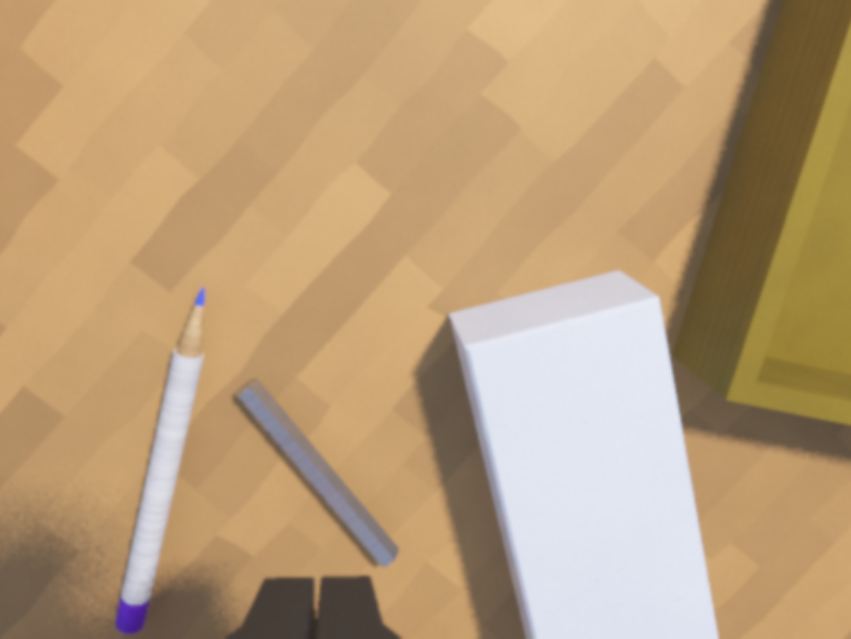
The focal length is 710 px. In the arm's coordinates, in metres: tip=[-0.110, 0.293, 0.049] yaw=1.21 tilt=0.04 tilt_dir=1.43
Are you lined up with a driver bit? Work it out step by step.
Driver bit: at (316, 472)
Where the gripper would land: (330, 378)
Error right in the picture ≈ -0.004 m
Error up in the picture ≈ -0.028 m
Picture right, in the arm's axes = (cos(yaw), sin(yaw)) = (cos(1.21), sin(1.21)) = (0.353, 0.936)
Picture up, in the arm's axes = (-sin(yaw), cos(yaw)) = (-0.936, 0.353)
Move = error right × picture right + error up × picture up = -0.004 × (0.353, 0.936) + (-0.028) × (-0.936, 0.353) = (0.025, -0.014) m
Target = tip + move = (-0.110, 0.293) + (0.025, -0.014) = (-0.085, 0.279) m
Distance to move = √(0.025² + (-0.014)²) = 0.029 m
Lined up (within 0.02 m)? 0.029 ≥ 0.02, so no
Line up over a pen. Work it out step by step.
Pen: at (163, 474)
Where the gripper would land: (330, 378)
Error right in the picture ≈ -0.051 m
Error up in the picture ≈ -0.026 m
Picture right, in the arm's axes = (cos(yaw), sin(yaw)) = (cos(1.21), sin(1.21)) = (0.353, 0.936)
Picture up, in the arm's axes = (-sin(yaw), cos(yaw)) = (-0.936, 0.353)
Move = error right × picture right + error up × picture up = -0.051 × (0.353, 0.936) + (-0.026) × (-0.936, 0.353) = (0.006, -0.057) m
Target = tip + move = (-0.110, 0.293) + (0.006, -0.057) = (-0.104, 0.236) m
Distance to move = √(0.006² + (-0.057)²) = 0.057 m
Lined up already (within 0.02 m)? 0.057 ≥ 0.02, so no
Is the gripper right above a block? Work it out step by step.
Block: at (587, 461)
Where the gripper would land: (330, 378)
Error right in the picture ≈ 0.074 m
Error up in the picture ≈ -0.015 m
Picture right, in the arm's axes = (cos(yaw), sin(yaw)) = (cos(1.21), sin(1.21)) = (0.353, 0.936)
Picture up, in the arm's axes = (-sin(yaw), cos(yaw)) = (-0.936, 0.353)
Move = error right × picture right + error up × picture up = 0.074 × (0.353, 0.936) + (-0.015) × (-0.936, 0.353) = (0.040, 0.064) m
Target = tip + move = (-0.110, 0.293) + (0.040, 0.064) = (-0.070, 0.357) m
Distance to move = √(0.040² + 0.064²) = 0.075 m
Lined up (within 0.02 m)? 0.075 ≥ 0.02, so no
